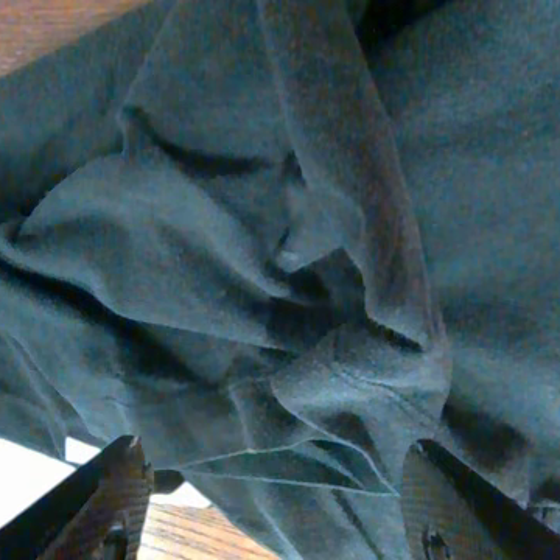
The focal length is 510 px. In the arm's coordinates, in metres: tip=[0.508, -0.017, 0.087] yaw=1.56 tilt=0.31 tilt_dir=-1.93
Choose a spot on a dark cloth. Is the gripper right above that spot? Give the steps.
Dark cloth: at (159, 246)
Going straight down, the gripper lands at: (341, 318)
Offset right in the image ≈ -0.061 m
Offset up in the image ≈ 0.019 m
Image right, in the arm's axes = (cos(yaw), sin(yaw)) = (cos(1.56), sin(1.56)) = (0.011, 1.000)
Image up, in the arm's axes = (-sin(yaw), cos(yaw)) = (-1.000, 0.011)
Move = offset right × image right + offset up × image up = -0.061 × (0.011, 1.000) + 0.019 × (-1.000, 0.011) = (-0.020, -0.061) m
New position = tip + move = (0.508, -0.017) + (-0.020, -0.061) = (0.488, -0.078) m
Distance to move = √((-0.020)² + (-0.061)²) = 0.064 m
Lined up (within 0.02 m)? 0.064 ≥ 0.02, so no
